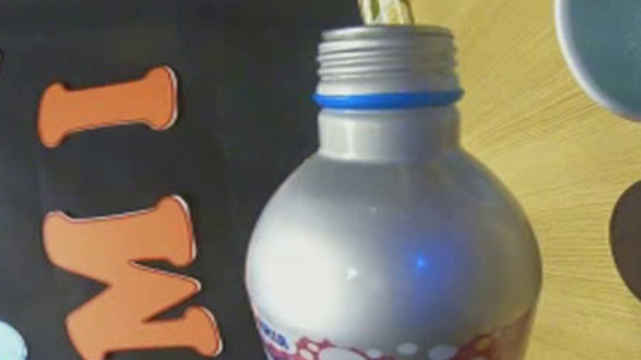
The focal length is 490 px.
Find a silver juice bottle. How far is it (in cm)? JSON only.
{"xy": [392, 275], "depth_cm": 8.5}
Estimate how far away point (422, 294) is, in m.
0.086
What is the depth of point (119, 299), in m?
0.642
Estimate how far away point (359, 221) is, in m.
0.088
